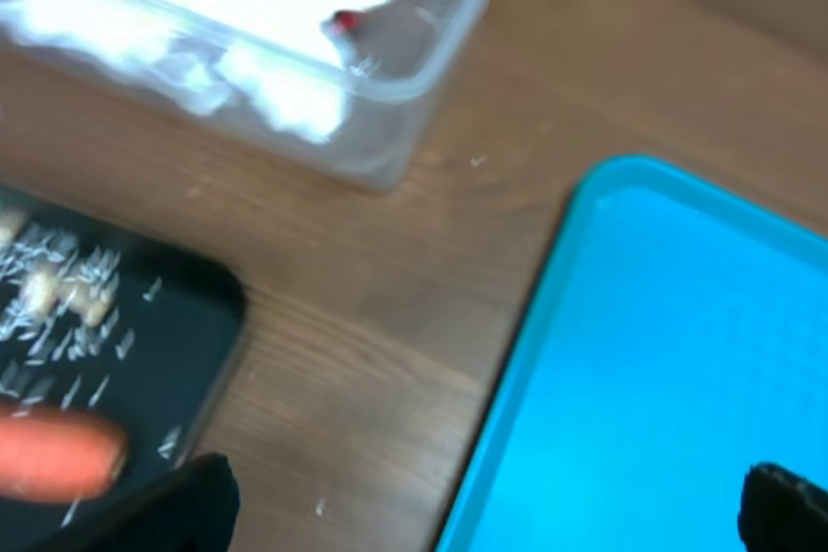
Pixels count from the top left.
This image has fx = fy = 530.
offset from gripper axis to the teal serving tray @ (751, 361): Right: 6.3 inches, down: 4.2 inches.
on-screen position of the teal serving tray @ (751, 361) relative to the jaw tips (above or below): Above.
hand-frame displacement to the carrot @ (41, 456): Left: 6.9 inches, down: 3.0 inches, forward: 3.4 inches.
